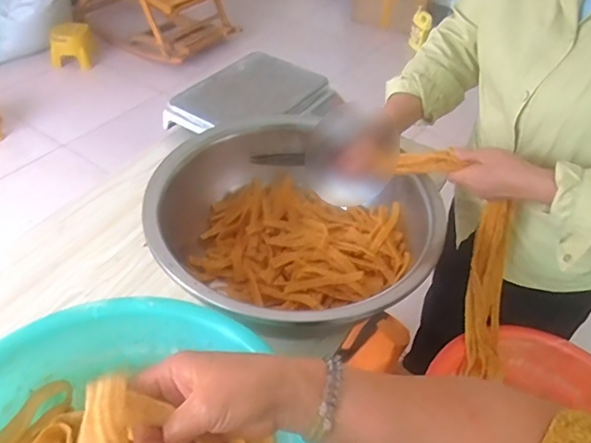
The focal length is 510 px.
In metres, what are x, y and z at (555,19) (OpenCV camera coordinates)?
(0.345, -0.269, 0.681)

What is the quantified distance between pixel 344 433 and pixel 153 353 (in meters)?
0.37

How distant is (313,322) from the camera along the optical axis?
2.180 ft

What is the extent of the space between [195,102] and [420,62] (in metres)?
0.48

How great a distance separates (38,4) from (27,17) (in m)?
0.08

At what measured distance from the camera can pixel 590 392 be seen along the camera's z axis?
961 mm

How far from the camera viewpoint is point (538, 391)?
1.00m

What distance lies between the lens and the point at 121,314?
635mm

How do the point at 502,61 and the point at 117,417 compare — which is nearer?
the point at 117,417

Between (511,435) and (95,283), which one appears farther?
(95,283)

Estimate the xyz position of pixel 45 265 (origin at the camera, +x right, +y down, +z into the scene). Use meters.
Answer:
(-0.420, 0.074, 0.863)

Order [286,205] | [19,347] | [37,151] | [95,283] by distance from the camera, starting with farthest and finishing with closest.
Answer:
[37,151] > [286,205] > [95,283] > [19,347]

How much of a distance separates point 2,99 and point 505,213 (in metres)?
2.48

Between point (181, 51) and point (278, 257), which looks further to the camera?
point (181, 51)

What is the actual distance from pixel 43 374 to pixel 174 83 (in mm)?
2190

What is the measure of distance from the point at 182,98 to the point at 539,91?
2.290 feet

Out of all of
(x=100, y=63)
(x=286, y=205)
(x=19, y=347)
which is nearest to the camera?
(x=19, y=347)

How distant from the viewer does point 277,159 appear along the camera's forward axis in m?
0.79

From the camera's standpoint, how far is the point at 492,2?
0.79 m

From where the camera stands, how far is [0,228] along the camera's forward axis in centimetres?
178.6

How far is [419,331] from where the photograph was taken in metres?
1.33

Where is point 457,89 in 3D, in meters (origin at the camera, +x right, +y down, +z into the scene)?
(0.278, -0.226, 0.881)

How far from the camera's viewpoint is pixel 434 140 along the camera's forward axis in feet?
3.84
